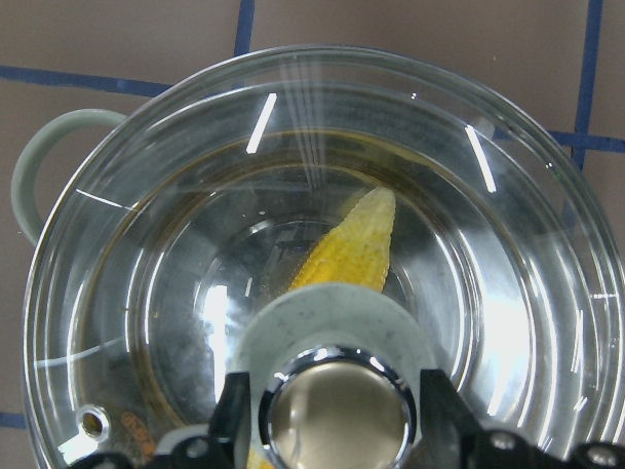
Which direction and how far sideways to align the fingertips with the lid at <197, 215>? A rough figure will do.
Left 0.06 m
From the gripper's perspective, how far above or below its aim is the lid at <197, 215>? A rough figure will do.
Up 0.06 m
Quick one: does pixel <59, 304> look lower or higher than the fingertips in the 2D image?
Higher
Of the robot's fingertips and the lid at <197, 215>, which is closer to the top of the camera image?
The lid at <197, 215>
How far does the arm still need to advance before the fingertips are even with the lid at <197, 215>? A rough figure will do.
0.08 m
